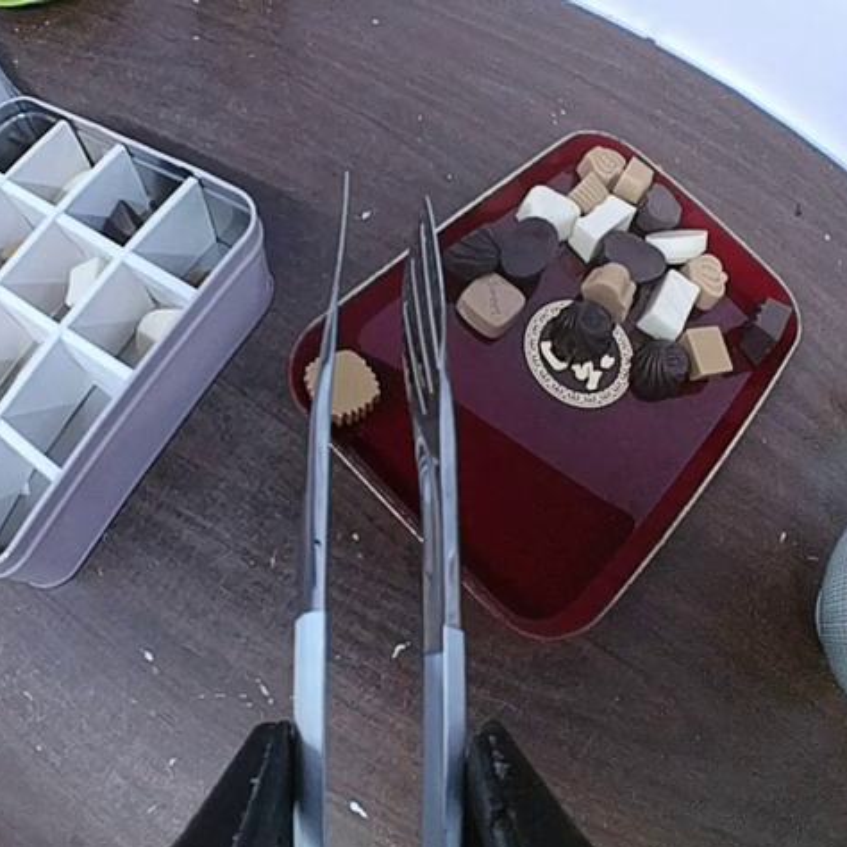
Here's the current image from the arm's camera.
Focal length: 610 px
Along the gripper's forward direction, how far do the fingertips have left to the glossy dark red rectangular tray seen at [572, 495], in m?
~0.156 m
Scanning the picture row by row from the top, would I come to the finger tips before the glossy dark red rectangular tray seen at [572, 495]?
no
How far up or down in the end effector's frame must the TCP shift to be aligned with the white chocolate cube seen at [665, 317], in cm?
2.7 cm up
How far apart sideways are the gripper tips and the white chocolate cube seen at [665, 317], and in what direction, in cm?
14.0 cm to the right
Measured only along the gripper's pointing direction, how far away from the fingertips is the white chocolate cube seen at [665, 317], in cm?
~20.3 cm
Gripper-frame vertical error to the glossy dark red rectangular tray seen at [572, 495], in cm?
4.3 cm down
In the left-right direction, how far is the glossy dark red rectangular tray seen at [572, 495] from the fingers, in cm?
8.6 cm to the right
